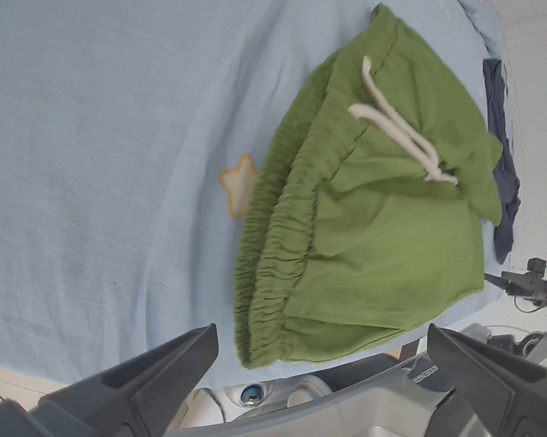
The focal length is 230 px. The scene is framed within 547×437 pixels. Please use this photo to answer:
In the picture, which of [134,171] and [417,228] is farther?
[417,228]

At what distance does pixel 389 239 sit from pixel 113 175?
173mm

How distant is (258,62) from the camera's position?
0.139 m

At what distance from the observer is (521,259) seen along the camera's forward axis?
554 millimetres

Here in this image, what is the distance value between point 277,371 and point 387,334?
9.2 centimetres

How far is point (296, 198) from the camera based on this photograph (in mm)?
122

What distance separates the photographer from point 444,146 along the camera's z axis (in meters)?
0.174

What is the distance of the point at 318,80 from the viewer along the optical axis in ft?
0.439

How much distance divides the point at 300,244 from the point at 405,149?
0.107m

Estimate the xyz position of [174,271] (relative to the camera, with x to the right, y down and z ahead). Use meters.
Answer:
(-0.055, 0.028, 0.122)

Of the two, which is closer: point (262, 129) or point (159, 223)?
point (159, 223)

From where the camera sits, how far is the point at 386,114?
0.488 feet

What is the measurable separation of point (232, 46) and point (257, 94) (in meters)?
0.037

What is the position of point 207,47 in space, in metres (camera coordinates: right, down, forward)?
(-0.045, -0.105, 0.123)

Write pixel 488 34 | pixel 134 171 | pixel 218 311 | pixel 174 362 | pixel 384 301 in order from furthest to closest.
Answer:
1. pixel 488 34
2. pixel 384 301
3. pixel 218 311
4. pixel 134 171
5. pixel 174 362

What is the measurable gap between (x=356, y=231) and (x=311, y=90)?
9.5cm

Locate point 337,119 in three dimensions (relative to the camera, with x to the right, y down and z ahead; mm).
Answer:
(35, -58, 123)

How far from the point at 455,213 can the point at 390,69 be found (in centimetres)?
16.7

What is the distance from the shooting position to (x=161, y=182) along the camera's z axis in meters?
0.118

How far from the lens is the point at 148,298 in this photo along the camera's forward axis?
11.5 centimetres

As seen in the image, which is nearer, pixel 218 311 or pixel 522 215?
pixel 218 311

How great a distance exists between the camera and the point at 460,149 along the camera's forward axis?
0.179 meters

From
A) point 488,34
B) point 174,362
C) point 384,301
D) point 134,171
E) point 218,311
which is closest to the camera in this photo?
point 174,362
